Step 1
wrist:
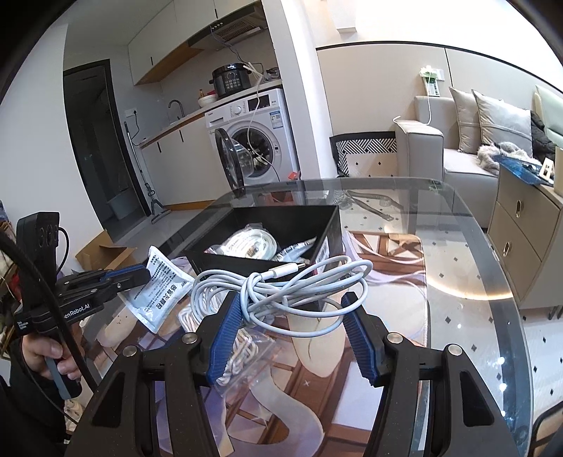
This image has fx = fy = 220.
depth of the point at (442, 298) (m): 0.20
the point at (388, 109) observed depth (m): 1.29
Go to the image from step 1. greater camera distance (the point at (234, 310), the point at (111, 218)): point at (111, 218)
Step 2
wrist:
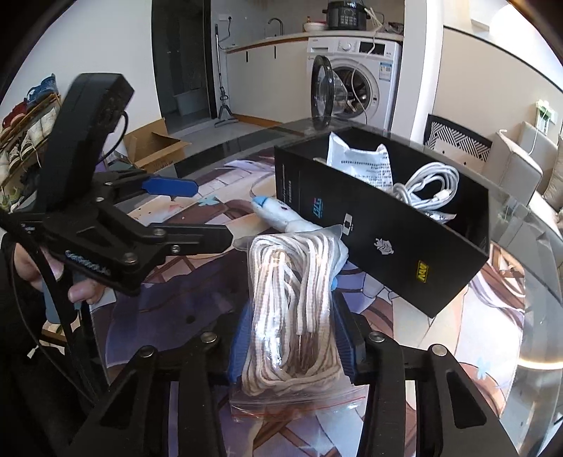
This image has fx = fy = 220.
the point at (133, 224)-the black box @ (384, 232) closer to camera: point at (133, 224)
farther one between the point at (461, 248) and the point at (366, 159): point at (366, 159)
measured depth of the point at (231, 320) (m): 0.09
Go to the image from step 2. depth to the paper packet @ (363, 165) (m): 0.18
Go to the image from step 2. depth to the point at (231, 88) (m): 1.78
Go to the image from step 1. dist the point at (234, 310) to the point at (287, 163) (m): 1.31
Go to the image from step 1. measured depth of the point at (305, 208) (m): 0.29
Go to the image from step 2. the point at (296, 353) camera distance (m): 0.10
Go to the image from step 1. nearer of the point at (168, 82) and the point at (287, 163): point at (287, 163)
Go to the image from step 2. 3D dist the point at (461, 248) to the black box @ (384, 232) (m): 0.05
